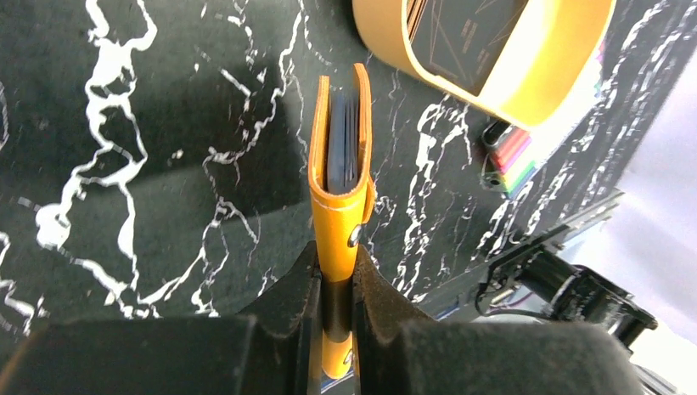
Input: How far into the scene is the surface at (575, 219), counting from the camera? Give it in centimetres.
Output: The depth is 59.5cm.
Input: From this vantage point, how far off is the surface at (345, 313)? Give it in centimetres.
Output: 11.0cm, roughly.
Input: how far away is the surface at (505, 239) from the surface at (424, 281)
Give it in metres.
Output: That's roughly 0.144m.
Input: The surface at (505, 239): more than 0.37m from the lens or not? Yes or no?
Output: Yes
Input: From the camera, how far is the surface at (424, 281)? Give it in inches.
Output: About 15.0in.
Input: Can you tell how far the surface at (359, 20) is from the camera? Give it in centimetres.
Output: Looks like 17.2cm.
